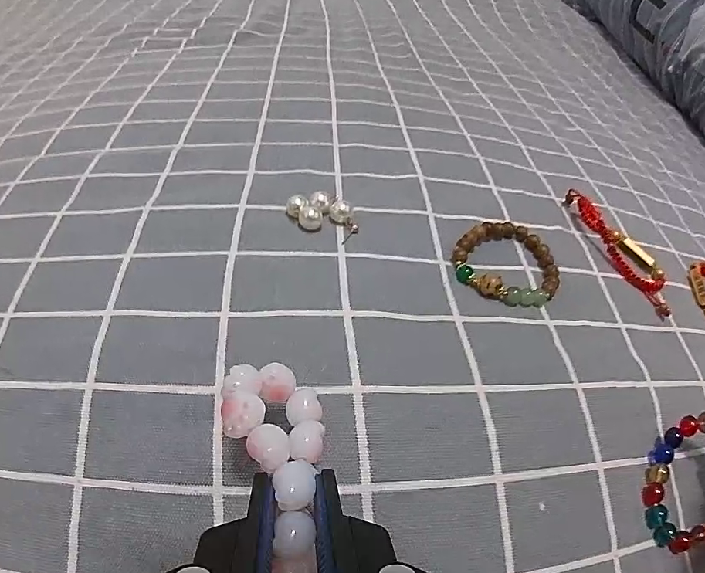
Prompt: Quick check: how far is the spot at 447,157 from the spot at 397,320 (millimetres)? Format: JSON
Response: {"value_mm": 157}

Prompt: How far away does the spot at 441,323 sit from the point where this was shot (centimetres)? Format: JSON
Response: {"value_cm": 20.1}

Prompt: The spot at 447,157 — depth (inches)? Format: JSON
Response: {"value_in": 12.2}

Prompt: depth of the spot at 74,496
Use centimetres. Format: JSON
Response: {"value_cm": 12.7}

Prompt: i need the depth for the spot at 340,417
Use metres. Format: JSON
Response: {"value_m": 0.163}

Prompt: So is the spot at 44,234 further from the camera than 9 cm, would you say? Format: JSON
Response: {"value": true}

